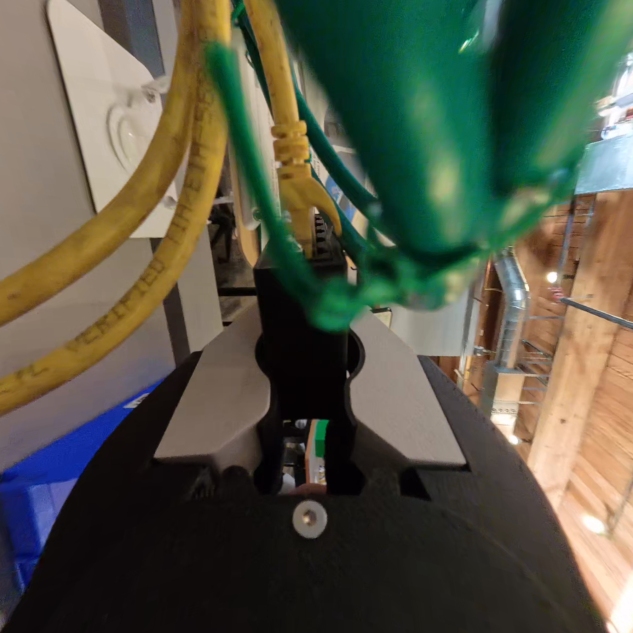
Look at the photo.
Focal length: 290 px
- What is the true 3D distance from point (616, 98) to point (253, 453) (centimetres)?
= 280.2
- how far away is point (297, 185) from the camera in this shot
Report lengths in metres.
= 0.085
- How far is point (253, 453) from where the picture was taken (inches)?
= 2.7
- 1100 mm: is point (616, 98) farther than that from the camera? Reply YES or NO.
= YES
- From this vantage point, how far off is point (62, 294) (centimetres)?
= 27.6
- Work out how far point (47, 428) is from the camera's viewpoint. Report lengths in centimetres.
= 25.8
